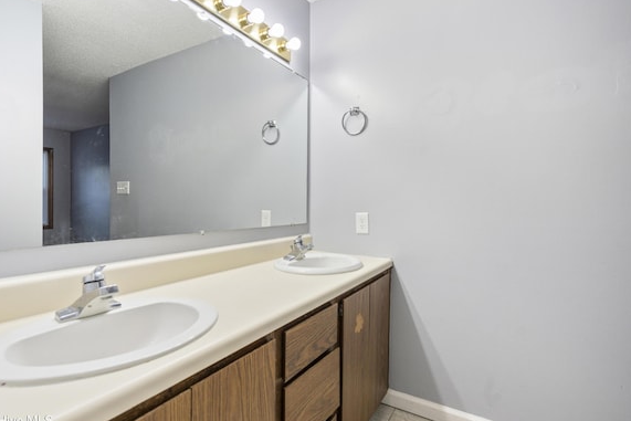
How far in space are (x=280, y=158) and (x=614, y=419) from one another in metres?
1.82

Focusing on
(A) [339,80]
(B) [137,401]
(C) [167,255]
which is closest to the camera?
(B) [137,401]

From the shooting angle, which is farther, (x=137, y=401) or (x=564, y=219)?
(x=564, y=219)

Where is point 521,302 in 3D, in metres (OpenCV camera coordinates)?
(0.89, 0.40, 1.42)

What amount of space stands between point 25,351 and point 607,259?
1842mm

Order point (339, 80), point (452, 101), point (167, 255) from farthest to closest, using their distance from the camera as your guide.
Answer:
point (339, 80)
point (452, 101)
point (167, 255)

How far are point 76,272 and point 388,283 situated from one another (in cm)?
132

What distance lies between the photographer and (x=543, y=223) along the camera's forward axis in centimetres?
137

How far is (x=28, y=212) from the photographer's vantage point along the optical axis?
86cm

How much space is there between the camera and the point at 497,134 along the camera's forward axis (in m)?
1.44

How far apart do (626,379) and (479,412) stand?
0.57 m

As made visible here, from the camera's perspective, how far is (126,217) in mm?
1090

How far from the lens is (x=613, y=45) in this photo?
1245 millimetres

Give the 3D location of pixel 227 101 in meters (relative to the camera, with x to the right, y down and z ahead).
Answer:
(-0.42, -0.52, 1.51)

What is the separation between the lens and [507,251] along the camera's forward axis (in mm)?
1438

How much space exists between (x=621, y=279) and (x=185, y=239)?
1.69 meters

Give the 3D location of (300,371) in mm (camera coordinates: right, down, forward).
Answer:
(-48, 483, 968)

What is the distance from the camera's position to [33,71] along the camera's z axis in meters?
0.85

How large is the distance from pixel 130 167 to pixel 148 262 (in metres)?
0.34

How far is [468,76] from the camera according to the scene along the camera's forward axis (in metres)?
1.50

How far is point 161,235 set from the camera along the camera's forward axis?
1191 millimetres

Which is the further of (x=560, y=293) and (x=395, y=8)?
(x=395, y=8)
